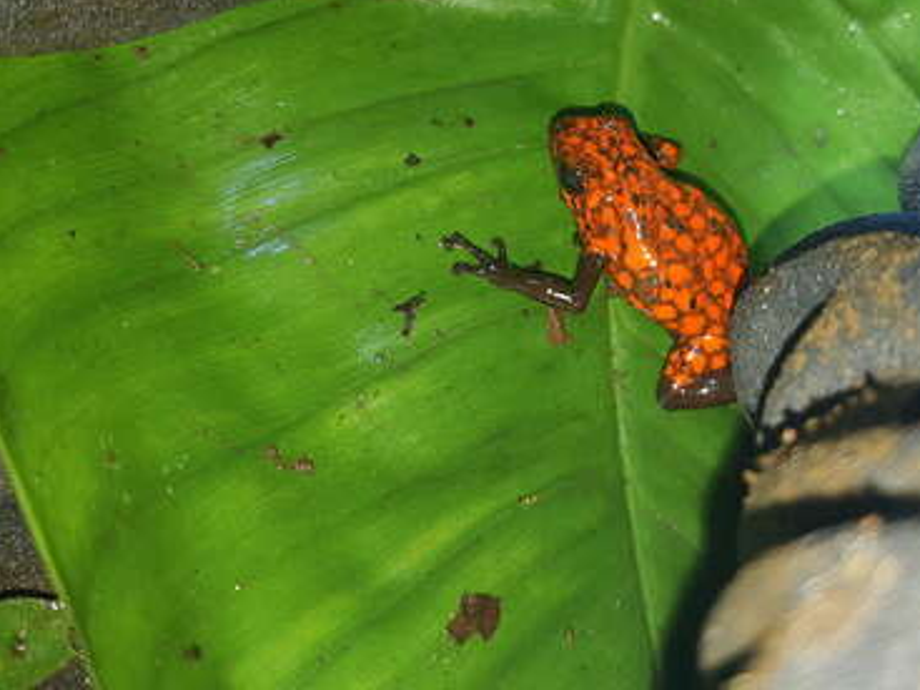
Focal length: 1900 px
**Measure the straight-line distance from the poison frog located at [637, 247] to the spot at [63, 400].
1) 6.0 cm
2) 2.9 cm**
1

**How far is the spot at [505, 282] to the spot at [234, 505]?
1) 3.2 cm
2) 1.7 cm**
1

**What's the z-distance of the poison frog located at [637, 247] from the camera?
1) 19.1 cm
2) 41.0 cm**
1

